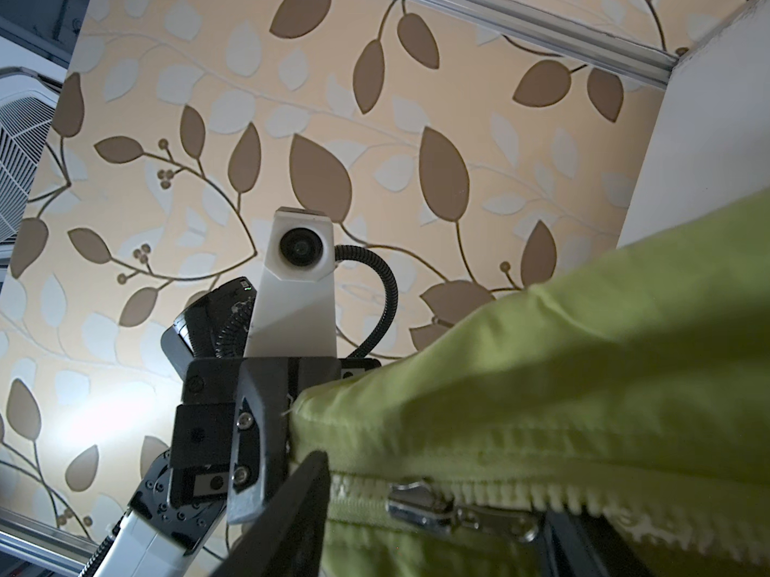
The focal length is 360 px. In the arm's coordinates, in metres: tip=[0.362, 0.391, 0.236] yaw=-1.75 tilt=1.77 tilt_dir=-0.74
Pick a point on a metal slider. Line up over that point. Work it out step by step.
Metal slider: pixel (421, 505)
Where the gripper would land: (426, 468)
Error right in the picture ≈ -0.006 m
Error up in the picture ≈ -0.006 m
Picture right, in the arm's axes = (cos(yaw), sin(yaw)) = (cos(-1.75), sin(-1.75)) = (-0.178, -0.984)
Picture up, in the arm's axes = (-sin(yaw), cos(yaw)) = (0.984, -0.178)
Move = error right × picture right + error up × picture up = -0.006 × (-0.178, -0.984) + (-0.006) × (0.984, -0.178) = (-0.005, 0.007) m
Goal = tip + move = (0.362, 0.391) + (-0.005, 0.007) = (0.357, 0.398) m
Length of the move = √((-0.005)² + 0.007²) = 0.009 m
Lined up before the move (within 0.02 m)? 0.009 < 0.02, so yes
